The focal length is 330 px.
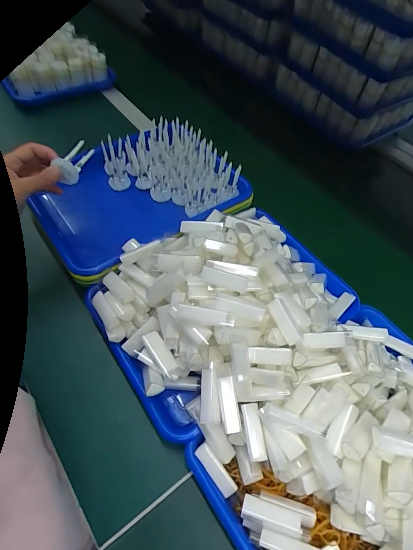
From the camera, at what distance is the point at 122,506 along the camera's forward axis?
13.83 inches

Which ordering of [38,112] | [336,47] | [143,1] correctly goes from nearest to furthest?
[336,47] → [38,112] → [143,1]

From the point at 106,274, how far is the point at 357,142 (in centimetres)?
68.3

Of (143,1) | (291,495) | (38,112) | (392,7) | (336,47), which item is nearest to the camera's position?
(291,495)

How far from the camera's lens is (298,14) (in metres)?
0.724

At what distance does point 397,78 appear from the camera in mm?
643

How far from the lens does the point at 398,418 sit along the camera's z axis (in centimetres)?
35.2

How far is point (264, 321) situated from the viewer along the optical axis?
39.1cm

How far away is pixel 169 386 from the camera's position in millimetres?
405

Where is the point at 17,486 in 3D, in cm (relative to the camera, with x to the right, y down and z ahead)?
(-15.3, 17.1, 26.5)

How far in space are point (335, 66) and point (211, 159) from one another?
0.396 meters

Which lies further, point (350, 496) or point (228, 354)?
point (228, 354)

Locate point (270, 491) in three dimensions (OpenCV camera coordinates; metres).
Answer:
(0.067, 0.226, 0.342)

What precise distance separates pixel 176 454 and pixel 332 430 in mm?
177

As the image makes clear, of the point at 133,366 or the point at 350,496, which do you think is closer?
the point at 350,496

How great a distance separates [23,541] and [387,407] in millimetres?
363

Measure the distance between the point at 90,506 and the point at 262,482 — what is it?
18.5 centimetres

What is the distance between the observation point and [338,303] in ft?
1.510

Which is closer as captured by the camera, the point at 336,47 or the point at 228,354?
the point at 228,354

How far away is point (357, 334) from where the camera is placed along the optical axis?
0.411 m

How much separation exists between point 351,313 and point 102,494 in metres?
0.381

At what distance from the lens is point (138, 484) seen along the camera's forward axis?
36.5 centimetres

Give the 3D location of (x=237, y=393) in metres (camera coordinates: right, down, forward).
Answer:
(0.033, 0.127, 0.350)
